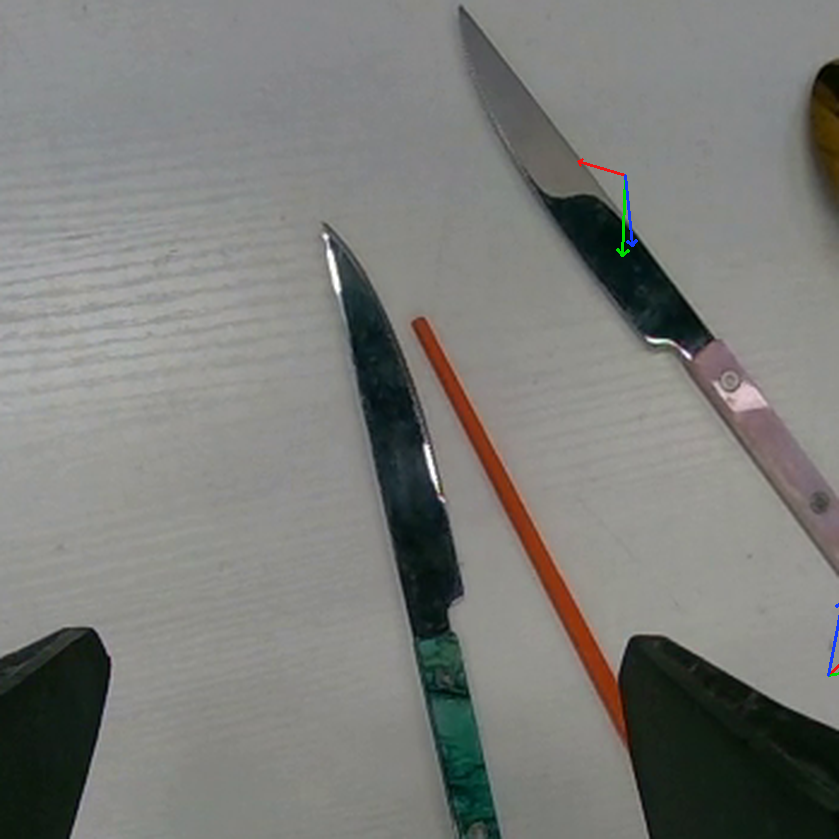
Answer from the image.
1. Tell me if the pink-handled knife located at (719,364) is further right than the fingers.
yep
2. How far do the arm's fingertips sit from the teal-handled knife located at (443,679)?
0.122m from the fingertips.
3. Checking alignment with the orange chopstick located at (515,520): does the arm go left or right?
Confirmed: right.
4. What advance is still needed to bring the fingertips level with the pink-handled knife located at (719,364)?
0.136m more.
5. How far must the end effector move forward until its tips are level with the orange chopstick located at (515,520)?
0.098m from the fingertips.
